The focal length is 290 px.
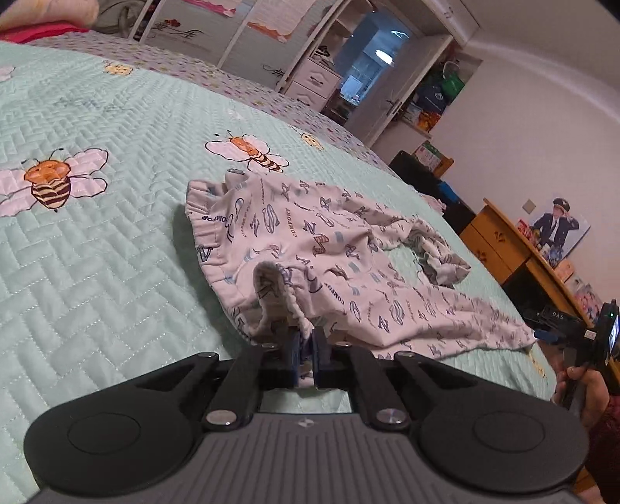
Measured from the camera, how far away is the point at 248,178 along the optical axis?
271 mm

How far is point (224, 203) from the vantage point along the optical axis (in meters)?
0.24

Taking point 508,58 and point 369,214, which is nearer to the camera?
point 369,214

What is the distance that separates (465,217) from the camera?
5.043 ft

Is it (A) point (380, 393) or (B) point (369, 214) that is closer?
(A) point (380, 393)

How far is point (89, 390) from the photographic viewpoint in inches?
4.12

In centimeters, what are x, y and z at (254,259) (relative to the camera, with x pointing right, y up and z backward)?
(-4.0, 0.3, -22.4)

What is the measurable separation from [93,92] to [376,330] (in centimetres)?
55.7

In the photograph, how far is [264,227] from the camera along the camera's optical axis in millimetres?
259

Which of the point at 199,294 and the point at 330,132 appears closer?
the point at 199,294

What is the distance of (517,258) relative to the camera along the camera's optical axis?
1.26 m

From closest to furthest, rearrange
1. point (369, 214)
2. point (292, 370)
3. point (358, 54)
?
point (292, 370) < point (369, 214) < point (358, 54)

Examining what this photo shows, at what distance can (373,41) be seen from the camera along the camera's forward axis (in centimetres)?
251.2

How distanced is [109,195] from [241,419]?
239 mm

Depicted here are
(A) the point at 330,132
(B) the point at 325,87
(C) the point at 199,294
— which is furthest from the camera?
(B) the point at 325,87

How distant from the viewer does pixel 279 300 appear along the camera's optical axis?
16.4cm

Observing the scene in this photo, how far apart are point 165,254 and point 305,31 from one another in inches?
99.64

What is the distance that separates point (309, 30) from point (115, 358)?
8.657ft

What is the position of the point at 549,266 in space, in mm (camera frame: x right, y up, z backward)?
(1244, -20, -1078)

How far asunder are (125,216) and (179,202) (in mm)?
64

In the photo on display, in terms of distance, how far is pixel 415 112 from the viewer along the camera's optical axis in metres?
2.64

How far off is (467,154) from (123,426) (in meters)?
2.74

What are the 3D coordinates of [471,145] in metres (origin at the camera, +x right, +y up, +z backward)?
(1.475, 1.047, -2.099)
